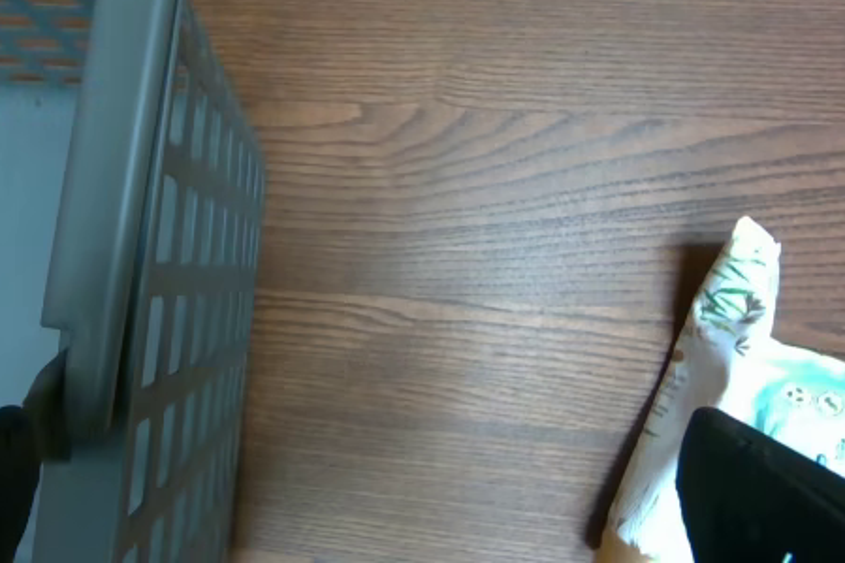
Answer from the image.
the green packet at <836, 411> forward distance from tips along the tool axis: 0.172 m
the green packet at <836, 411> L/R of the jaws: right
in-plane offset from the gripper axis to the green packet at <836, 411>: right by 0.257 m; down by 0.154 m
